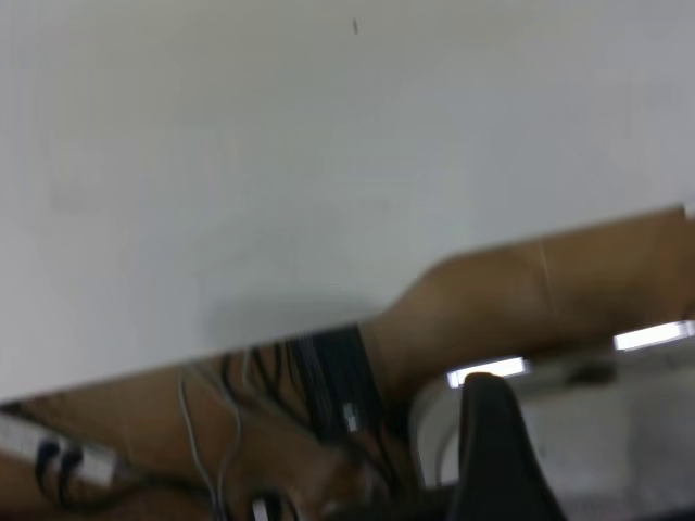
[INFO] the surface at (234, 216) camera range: 0.374 meters.
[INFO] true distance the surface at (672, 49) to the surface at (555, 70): 0.070 meters.
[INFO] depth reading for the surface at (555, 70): 0.384 meters.
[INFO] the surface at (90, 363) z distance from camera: 0.370 meters.
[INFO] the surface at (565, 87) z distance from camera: 0.384 meters.
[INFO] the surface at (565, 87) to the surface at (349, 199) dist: 0.140 meters.
